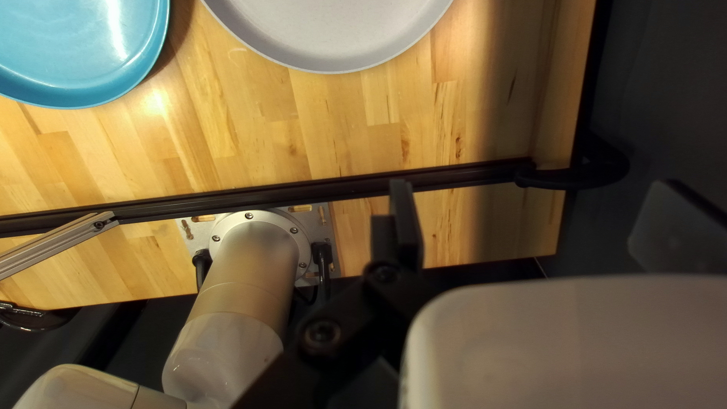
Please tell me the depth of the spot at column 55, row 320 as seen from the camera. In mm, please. 573
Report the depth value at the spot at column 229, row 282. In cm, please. 38.6
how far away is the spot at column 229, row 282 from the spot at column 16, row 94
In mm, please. 276
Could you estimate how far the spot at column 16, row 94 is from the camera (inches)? 15.3
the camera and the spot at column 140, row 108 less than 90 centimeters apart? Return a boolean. True
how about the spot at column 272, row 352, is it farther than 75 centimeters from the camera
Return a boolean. False
